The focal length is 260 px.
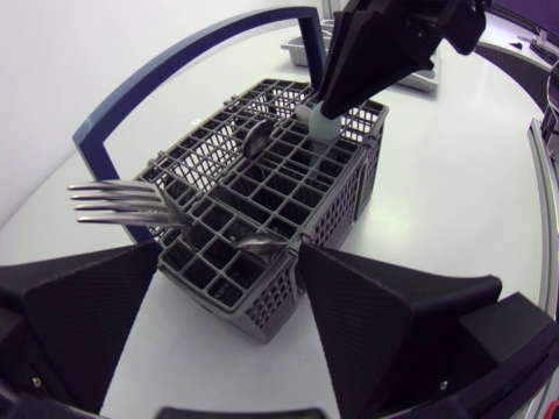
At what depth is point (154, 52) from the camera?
0.564 meters

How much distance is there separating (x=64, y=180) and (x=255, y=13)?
0.526m

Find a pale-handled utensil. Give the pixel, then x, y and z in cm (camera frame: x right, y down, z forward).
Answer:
(322, 120), at (3.3, -6.5, 18.7)

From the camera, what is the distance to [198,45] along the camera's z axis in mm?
113

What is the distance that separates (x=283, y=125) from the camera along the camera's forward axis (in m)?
0.213

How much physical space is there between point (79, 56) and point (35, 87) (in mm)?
131

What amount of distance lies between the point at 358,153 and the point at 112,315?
17.8 cm

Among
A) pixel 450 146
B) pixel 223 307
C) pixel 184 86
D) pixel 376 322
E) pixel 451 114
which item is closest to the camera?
pixel 376 322

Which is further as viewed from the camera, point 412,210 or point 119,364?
point 412,210

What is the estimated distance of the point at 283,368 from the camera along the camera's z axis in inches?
8.05

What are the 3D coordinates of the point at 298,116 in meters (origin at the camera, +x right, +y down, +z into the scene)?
(0.018, -0.080, 0.220)

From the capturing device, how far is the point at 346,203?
209 mm

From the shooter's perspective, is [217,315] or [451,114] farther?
[451,114]

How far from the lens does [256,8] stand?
30.94 inches

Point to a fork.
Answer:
(118, 208)

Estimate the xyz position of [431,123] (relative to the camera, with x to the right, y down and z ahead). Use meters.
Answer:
(0.261, -0.135, 0.375)

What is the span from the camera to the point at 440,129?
0.365m

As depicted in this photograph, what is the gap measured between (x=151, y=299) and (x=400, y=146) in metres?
0.382

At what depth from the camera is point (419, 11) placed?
0.090m
